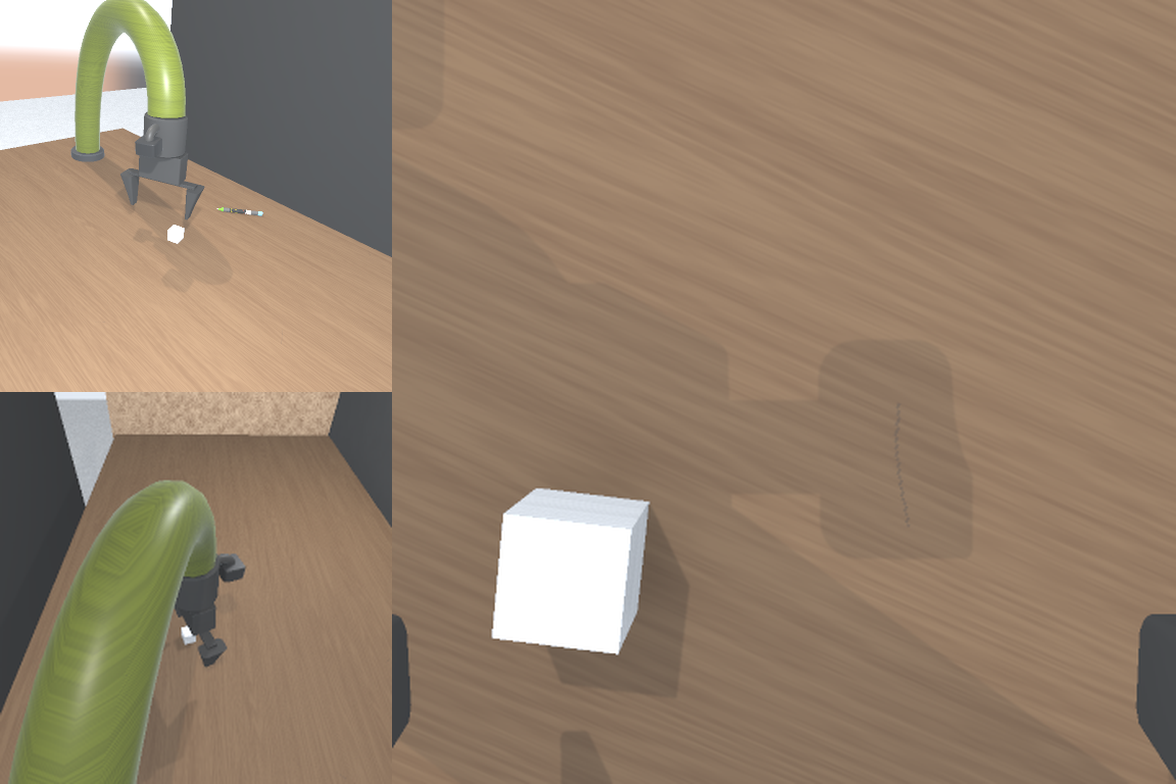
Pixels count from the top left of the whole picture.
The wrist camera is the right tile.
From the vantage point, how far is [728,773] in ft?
0.637

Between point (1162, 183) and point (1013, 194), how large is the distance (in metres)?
0.028

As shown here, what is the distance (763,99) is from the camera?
18.1 cm

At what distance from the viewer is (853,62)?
0.592 feet

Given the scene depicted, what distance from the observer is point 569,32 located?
0.588 feet

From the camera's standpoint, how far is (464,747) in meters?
0.193

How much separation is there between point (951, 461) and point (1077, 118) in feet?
0.232

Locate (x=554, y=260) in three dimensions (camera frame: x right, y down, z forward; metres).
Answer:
(-0.046, -0.026, 0.184)

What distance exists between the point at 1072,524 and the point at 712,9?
0.124 meters

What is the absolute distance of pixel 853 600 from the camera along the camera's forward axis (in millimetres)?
191

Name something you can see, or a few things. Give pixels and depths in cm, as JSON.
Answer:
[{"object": "cube", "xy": [570, 570], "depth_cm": 16.6}]

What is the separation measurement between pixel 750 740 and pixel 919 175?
0.120 m

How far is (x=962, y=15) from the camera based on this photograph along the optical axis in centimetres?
18.0

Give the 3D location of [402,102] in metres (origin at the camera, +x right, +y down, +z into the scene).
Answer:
(-0.075, -0.057, 0.180)

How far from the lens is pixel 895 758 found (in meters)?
0.194
